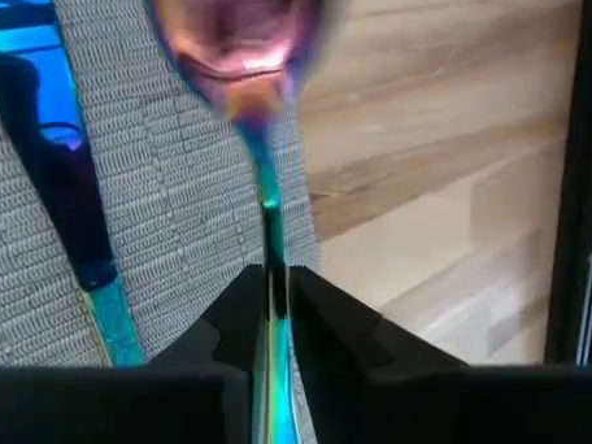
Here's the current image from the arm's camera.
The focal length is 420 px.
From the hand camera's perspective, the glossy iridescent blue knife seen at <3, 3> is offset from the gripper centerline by 68 mm up.
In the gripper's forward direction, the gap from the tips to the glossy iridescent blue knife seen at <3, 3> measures 5 mm.
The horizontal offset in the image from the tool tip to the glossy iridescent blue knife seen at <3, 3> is 63 mm left.
